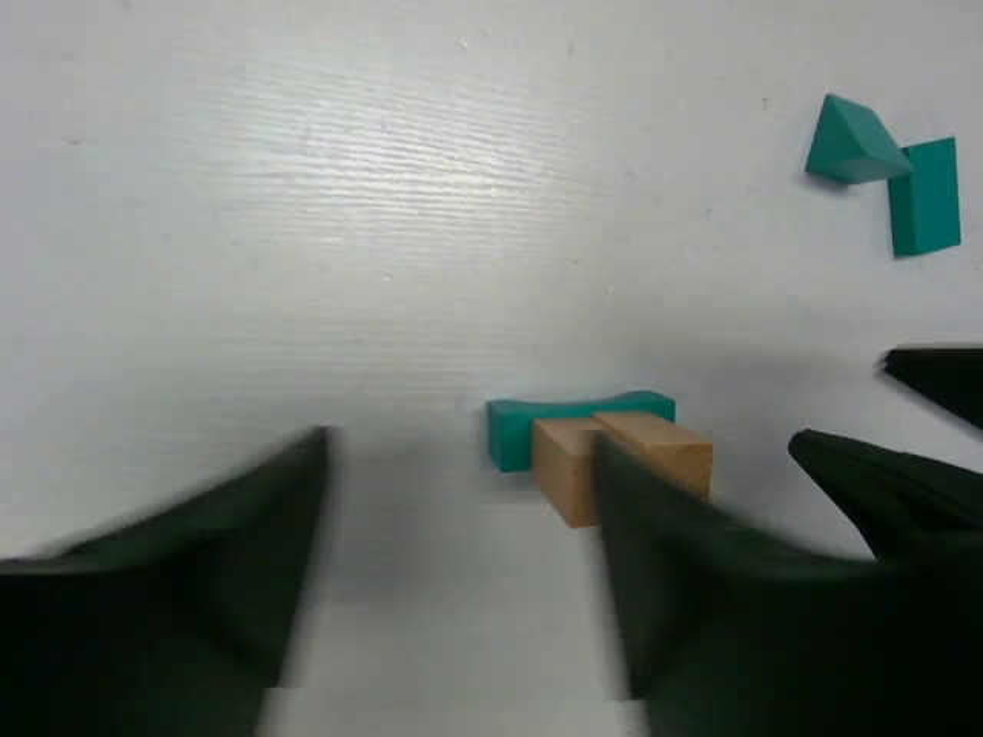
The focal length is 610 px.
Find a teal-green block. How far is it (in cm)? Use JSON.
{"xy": [854, 152], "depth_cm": 24.5}
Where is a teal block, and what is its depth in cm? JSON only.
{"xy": [923, 198], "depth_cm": 27.0}
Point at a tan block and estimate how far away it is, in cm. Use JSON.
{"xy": [673, 449], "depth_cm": 19.6}
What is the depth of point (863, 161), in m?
0.246
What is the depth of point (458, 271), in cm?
24.8
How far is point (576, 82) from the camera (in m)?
0.245
